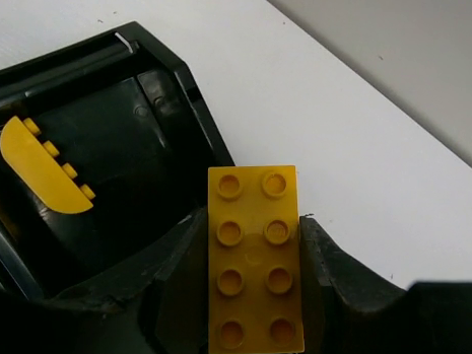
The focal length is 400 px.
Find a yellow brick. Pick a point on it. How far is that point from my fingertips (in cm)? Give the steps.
Where the fingertips would meet: pixel (254, 222), depth ~ 14.9 cm
Yellow brick: pixel (254, 268), depth ~ 13.1 cm
Ahead = object depth - fingertip depth = 13.1 - 14.9 = -1.8 cm
Right of the fingertips ~ 0.1 cm
Down from the fingertips ~ 1.3 cm
Distance = sqrt(ahead**2 + right**2 + down**2) = sqrt((-1.8)**2 + 0.1**2 + 1.3**2) = 2.2 cm
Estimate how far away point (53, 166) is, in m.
0.220
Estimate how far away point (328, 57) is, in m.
0.344
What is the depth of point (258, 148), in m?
0.317
